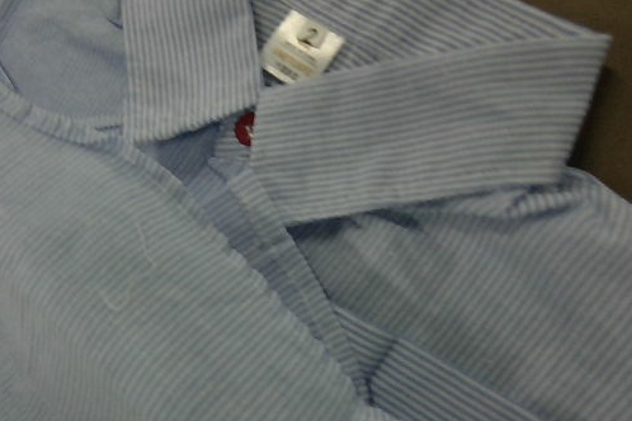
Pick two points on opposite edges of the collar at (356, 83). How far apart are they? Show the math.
Actual size ≈ 16.2 cm
Edge pixels: (130, 83), (593, 83)
Apparent size = 593 - 130 = 463 px
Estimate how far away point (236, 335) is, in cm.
18.4
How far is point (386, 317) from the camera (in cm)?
19.4
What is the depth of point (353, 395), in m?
0.184
